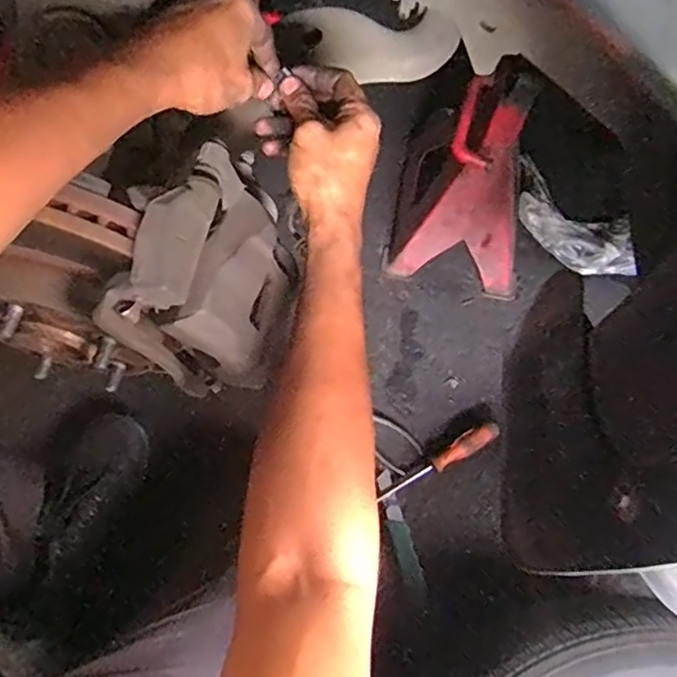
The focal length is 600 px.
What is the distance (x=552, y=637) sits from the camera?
1.932 feet

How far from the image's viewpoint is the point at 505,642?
0.594 metres

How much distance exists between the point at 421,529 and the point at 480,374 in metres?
0.250

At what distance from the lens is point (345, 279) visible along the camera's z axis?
0.433m

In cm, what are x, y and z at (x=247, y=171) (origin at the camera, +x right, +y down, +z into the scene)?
(-7.2, -13.3, 47.8)

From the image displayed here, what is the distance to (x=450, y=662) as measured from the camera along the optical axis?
1.992 ft

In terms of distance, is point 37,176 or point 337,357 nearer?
point 37,176

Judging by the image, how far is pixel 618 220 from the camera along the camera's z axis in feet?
3.137

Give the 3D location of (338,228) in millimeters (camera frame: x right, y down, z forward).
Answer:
(0, -80, 440)

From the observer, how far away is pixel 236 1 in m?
0.401

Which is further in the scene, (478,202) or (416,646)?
(478,202)

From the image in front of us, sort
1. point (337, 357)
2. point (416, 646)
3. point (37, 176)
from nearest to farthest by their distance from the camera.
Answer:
point (37, 176) → point (337, 357) → point (416, 646)

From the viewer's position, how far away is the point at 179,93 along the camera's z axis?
0.373 metres

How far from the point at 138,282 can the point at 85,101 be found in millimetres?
106

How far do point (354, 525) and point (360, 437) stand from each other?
0.185 ft

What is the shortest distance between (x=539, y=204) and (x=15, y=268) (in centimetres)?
76.5

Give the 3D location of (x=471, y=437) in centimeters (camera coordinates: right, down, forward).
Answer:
(18.2, 13.5, 82.7)

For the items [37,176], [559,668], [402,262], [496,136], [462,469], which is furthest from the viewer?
[402,262]

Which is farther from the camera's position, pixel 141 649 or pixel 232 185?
pixel 141 649

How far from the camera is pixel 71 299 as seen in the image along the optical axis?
433mm

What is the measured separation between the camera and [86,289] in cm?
43.2

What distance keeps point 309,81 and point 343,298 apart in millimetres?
195

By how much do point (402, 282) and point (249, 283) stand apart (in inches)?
20.75
